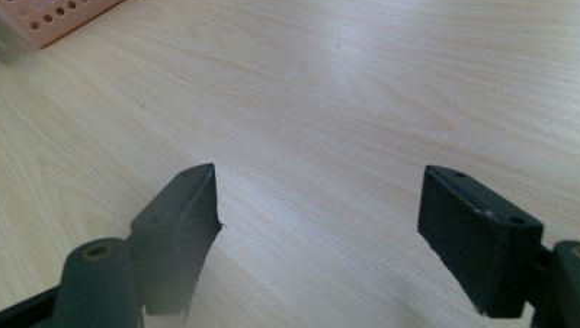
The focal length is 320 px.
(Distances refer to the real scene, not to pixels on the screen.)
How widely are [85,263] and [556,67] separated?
0.255 m

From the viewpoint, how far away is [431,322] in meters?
0.126

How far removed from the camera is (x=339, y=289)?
140mm

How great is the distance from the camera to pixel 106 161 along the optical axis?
22.0 cm

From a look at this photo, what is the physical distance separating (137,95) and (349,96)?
0.573 feet

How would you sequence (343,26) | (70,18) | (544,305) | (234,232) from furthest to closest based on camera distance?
(70,18)
(343,26)
(234,232)
(544,305)

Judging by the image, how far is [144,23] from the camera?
342mm

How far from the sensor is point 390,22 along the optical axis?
25.5 centimetres

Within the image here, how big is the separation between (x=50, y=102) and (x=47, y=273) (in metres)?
0.180

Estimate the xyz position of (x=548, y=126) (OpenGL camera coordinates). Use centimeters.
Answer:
(14.0, 2.0, -16.9)

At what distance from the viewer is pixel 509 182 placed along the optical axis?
0.508ft

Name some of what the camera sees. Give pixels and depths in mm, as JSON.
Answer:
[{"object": "basket", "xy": [61, 13], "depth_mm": 355}]

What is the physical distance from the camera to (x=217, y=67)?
0.263 m

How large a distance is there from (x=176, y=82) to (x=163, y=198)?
8.20 inches

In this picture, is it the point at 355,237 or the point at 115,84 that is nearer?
the point at 355,237

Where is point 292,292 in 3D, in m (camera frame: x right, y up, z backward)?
(0.001, -0.059, -0.143)

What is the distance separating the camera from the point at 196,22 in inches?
12.58

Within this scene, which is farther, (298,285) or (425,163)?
(425,163)
